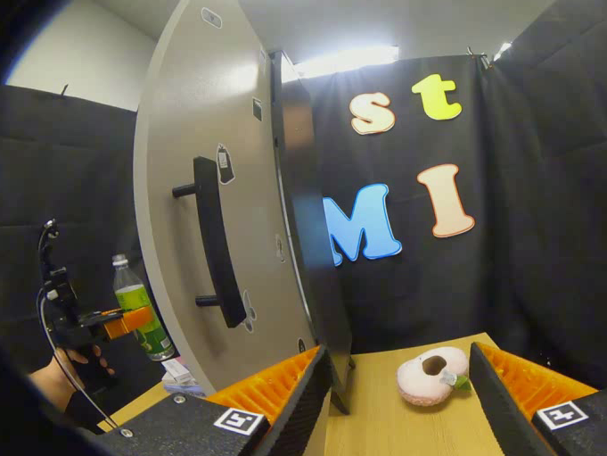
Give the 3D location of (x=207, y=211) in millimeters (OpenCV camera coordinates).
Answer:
(-72, -13, 203)

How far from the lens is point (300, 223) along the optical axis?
1.751 feet

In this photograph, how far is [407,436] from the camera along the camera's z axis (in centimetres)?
41.2

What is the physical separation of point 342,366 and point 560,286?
67.2 cm

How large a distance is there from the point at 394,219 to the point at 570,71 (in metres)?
0.843

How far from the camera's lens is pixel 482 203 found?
2.923 ft

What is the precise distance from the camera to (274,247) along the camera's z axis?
0.444 m

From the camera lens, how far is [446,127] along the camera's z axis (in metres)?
0.977

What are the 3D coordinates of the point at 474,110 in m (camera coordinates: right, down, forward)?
(0.668, -0.566, 0.935)

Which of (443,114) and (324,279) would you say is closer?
(324,279)

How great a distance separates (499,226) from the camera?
2.813ft

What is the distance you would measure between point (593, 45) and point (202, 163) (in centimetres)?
91.0

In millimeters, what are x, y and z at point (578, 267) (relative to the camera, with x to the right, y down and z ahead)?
(717, 134, 496)

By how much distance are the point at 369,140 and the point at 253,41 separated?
2.528 feet

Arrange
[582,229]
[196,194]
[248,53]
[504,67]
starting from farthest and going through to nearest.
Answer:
[504,67] > [582,229] > [248,53] > [196,194]

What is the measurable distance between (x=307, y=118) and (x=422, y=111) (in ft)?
1.962

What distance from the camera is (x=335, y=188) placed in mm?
1103

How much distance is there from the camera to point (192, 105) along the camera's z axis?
24.4 cm

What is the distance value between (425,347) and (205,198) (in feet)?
2.885

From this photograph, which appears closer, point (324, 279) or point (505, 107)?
point (324, 279)

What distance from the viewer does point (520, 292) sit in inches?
29.95

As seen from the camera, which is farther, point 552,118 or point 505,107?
point 505,107

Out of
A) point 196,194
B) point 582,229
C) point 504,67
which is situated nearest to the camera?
point 196,194
